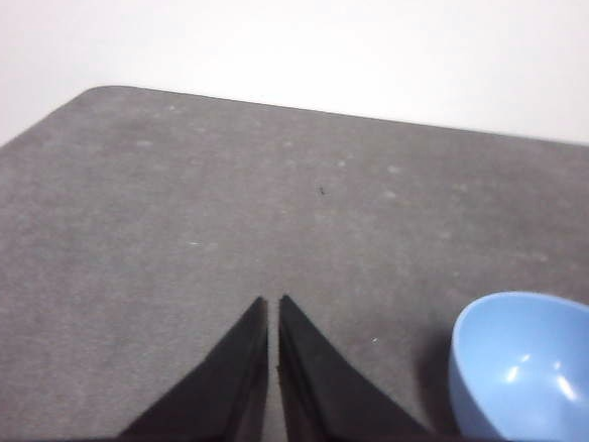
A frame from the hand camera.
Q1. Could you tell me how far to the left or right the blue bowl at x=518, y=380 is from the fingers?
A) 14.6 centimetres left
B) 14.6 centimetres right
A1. B

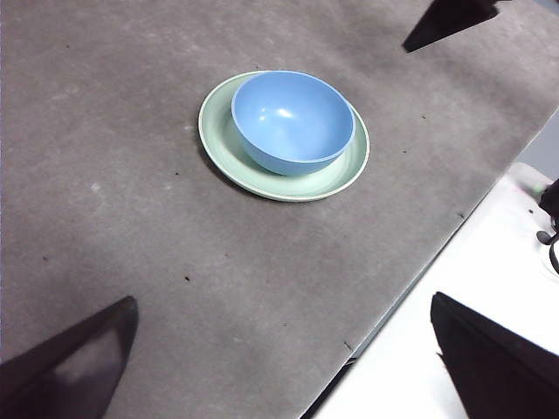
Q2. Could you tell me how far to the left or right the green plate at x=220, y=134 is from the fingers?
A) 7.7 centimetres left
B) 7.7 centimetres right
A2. A

